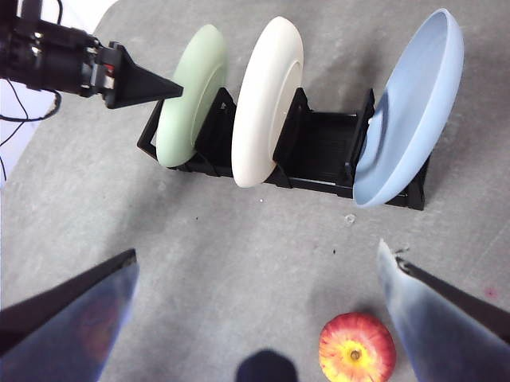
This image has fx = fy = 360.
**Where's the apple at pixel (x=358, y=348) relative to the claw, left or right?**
right

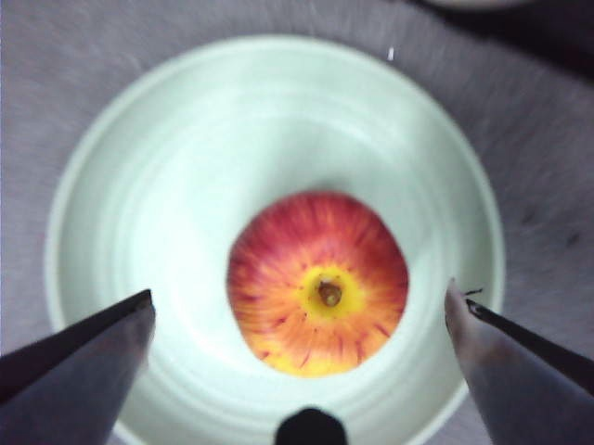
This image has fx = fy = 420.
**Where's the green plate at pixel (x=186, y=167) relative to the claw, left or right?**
left

